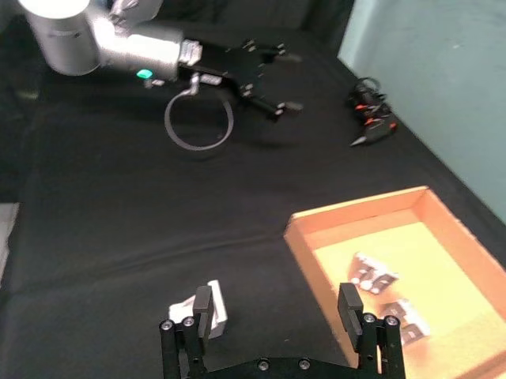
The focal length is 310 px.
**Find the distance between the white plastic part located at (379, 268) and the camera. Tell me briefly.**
It's about 12.0 inches away.

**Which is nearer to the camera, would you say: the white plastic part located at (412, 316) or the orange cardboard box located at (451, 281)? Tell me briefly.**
The white plastic part is closer to the camera.

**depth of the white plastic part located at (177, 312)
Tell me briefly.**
Roughly 10.7 inches from the viewpoint.

